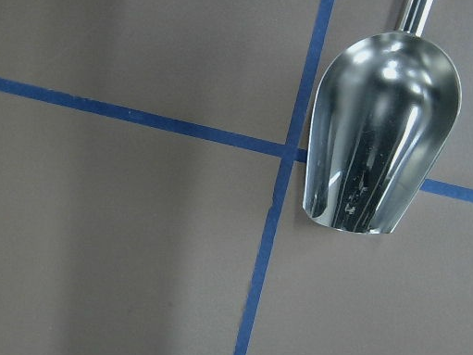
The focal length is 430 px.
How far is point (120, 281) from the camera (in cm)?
33.7
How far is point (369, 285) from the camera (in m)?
0.340
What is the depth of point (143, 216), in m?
0.333
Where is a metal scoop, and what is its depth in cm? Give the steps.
Location: (388, 100)
Edge pixels: (331, 63), (453, 122)
Size in pixels = sqrt((453 - 331)^2 + (122 - 63)^2) = 136 px
True size: about 9.2 cm
Depth = focal length * true size / size in pixels = 430 * 9.2 / 136 = 29.1 cm
